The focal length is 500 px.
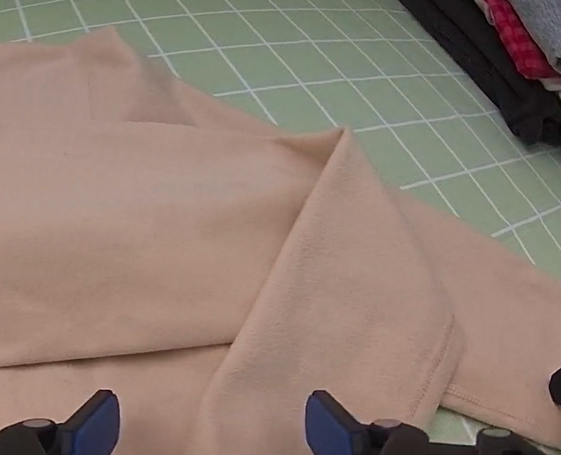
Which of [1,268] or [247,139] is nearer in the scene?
[1,268]

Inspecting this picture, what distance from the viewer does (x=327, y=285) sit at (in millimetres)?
187

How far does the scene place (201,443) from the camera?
0.491 ft

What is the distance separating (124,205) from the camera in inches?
7.51

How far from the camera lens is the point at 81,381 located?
16.5 cm

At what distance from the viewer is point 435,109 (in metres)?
0.35

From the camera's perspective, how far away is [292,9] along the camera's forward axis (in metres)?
0.38

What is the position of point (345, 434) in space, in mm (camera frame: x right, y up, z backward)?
(15, -45, -104)

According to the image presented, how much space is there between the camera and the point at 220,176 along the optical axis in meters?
0.22

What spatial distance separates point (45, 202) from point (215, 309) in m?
0.08

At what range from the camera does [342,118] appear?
30.5 cm

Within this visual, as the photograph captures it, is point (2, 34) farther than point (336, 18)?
No

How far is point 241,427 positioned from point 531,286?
0.658ft

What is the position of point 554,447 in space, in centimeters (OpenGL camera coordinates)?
(14.4, -10.5, -20.9)

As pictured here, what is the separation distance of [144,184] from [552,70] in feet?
0.99

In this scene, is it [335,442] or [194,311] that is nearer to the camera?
[335,442]

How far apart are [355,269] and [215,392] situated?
0.07 metres

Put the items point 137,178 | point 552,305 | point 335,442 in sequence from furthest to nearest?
point 552,305 > point 137,178 > point 335,442

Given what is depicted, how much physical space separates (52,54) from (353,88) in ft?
0.64

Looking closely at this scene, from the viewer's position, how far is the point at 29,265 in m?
0.17

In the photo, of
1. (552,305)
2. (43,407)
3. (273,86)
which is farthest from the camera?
(273,86)

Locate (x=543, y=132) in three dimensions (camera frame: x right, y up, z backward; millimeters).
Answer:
(214, 81, -361)

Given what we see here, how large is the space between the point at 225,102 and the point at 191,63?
0.04 metres
